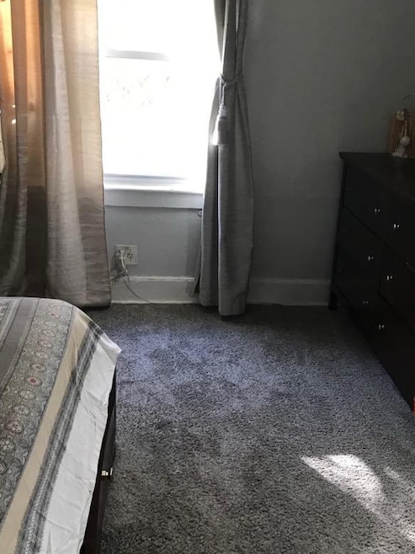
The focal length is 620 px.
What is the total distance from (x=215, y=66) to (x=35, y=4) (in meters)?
0.83

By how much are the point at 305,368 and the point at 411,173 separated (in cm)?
95

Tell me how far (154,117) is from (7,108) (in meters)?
0.69

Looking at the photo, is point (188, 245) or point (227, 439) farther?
point (188, 245)

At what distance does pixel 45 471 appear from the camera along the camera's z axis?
48.2 inches

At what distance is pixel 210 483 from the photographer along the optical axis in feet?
6.56

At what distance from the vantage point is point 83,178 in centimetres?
295

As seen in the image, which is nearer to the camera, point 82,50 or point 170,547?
point 170,547

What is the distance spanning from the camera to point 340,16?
2.88 m

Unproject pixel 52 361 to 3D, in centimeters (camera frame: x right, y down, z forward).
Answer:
(-37, 20, 150)

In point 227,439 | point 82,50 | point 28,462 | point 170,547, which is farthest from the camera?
point 82,50

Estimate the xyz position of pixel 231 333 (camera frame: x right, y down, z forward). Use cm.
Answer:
(11, 27, 298)

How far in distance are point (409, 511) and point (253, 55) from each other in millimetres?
2068

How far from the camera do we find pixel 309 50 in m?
2.93

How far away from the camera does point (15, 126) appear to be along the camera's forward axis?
283 centimetres

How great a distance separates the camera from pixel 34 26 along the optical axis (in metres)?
2.74

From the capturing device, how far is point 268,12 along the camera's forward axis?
285 cm

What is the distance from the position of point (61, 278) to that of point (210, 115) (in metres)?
1.06

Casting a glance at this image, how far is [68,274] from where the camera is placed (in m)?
3.05

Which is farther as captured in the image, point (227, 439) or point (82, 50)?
point (82, 50)

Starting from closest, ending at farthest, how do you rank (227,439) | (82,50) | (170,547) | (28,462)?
(28,462) → (170,547) → (227,439) → (82,50)

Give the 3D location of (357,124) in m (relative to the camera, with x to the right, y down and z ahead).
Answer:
(0.74, -0.76, 3.06)

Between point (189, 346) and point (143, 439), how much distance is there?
2.32ft
